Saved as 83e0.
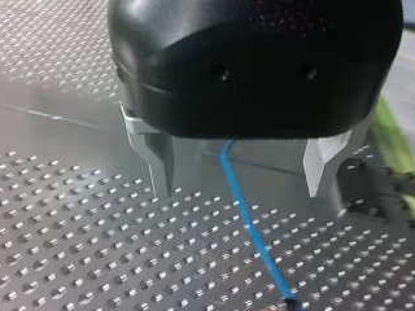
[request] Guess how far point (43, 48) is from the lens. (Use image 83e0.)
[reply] 535 millimeters
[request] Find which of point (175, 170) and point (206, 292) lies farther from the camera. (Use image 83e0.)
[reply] Point (175, 170)
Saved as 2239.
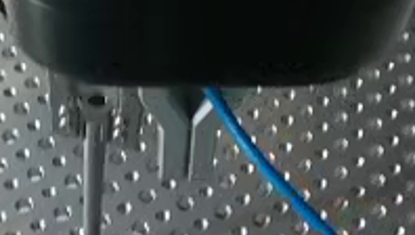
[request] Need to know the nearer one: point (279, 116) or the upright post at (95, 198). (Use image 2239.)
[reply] The upright post at (95, 198)
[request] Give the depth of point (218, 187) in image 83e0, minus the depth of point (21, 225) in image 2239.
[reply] 100 millimeters
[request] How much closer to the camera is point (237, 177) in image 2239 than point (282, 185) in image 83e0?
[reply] 86 millimeters
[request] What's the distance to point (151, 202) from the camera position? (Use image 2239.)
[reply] 327 millimeters
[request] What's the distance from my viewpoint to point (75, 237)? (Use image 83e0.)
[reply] 322 millimeters
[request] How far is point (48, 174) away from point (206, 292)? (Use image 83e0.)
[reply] 182 millimeters
